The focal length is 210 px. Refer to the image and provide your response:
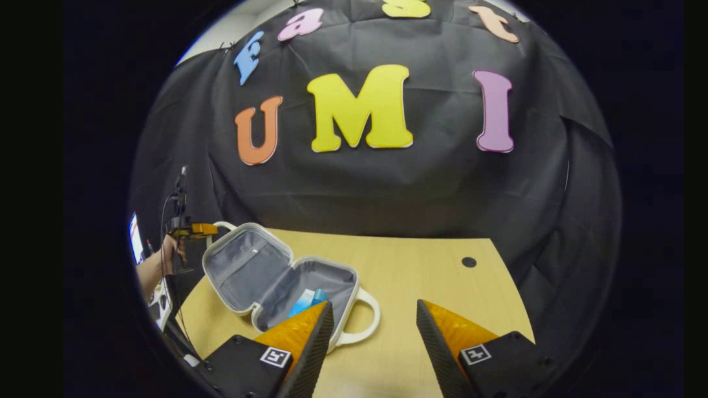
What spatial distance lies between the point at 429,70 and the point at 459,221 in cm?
63.9

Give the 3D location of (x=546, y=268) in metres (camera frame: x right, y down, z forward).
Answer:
(0.962, 0.382, 0.613)

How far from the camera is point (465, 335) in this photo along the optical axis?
0.08 meters

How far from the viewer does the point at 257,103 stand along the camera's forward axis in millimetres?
764

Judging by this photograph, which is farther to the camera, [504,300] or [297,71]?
[297,71]

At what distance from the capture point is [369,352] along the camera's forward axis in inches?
12.82

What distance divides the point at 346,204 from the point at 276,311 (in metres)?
0.51

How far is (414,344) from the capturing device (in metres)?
0.33

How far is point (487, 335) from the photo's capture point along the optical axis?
0.07m

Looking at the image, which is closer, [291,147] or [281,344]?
[281,344]

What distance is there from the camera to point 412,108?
58.1cm

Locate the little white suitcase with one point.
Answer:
[283,282]

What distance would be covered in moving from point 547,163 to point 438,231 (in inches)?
22.01

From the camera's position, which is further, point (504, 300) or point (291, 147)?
point (291, 147)

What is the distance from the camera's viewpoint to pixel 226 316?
41.0 cm

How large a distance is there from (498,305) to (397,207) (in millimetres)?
514

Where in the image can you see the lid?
(244, 269)

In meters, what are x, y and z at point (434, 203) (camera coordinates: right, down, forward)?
(0.288, 0.014, 0.685)

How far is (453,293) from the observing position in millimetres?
460
